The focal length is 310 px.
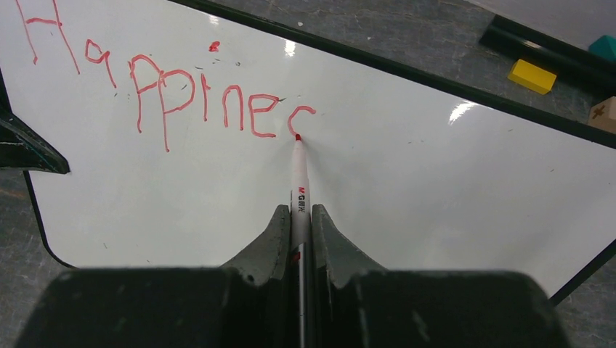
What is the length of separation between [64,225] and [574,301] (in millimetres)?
535

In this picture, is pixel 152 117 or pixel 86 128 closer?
pixel 152 117

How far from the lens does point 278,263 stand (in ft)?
0.27

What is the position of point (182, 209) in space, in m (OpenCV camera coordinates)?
(-0.096, 0.027, 0.243)

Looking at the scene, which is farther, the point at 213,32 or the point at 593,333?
the point at 593,333

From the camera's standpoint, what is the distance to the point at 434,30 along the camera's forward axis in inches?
16.94

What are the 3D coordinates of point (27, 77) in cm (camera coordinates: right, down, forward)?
(-20.3, -7.1, 22.6)

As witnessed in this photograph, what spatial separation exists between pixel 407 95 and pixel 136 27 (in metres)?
0.16

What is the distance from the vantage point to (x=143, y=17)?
0.588 ft

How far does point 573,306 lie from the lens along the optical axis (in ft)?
1.11

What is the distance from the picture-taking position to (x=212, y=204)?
0.23 meters

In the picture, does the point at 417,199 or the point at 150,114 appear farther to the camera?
the point at 150,114

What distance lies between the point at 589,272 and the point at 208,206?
241 mm

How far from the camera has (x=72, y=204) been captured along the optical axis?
0.28m

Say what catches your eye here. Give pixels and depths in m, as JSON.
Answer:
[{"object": "white red-tipped marker", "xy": [298, 190], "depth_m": 0.148}, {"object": "whiteboard", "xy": [436, 174], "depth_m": 0.173}, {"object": "started letter", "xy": [290, 121], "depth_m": 0.183}]

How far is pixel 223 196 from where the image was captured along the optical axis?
0.735 ft

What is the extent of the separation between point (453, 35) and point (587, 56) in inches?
6.22

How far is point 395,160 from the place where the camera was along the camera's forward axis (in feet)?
0.58
